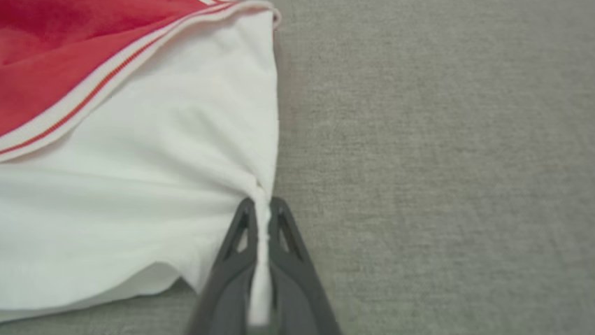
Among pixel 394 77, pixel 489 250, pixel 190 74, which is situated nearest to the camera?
pixel 489 250

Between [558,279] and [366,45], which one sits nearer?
[558,279]

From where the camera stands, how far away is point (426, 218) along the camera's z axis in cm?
11.6

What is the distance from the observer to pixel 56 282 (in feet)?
0.30

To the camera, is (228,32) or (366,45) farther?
(366,45)

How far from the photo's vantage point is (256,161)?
108 mm

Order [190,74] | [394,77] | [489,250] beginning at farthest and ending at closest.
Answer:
[394,77], [190,74], [489,250]

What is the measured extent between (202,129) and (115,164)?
32mm

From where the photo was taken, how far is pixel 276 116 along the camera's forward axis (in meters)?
0.12

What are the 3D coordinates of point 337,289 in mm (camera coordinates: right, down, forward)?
(12, 36, 101)

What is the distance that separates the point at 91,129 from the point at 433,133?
0.422 feet

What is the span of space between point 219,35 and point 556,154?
14.0cm

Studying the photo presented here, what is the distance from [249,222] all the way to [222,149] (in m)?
0.03

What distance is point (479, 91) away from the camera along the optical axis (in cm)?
15.5

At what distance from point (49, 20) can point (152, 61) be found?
70mm

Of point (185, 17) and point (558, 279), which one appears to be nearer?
point (558, 279)

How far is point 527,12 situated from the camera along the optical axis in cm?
20.3

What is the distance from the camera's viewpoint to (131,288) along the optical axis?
0.10 meters

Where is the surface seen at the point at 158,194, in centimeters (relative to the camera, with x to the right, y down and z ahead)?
(-4.4, 0.8, 10.5)

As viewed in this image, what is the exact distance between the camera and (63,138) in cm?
11.8

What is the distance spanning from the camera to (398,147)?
13.3cm

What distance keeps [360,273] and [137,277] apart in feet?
0.22

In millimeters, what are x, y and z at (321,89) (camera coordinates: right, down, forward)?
(10, -33, 151)
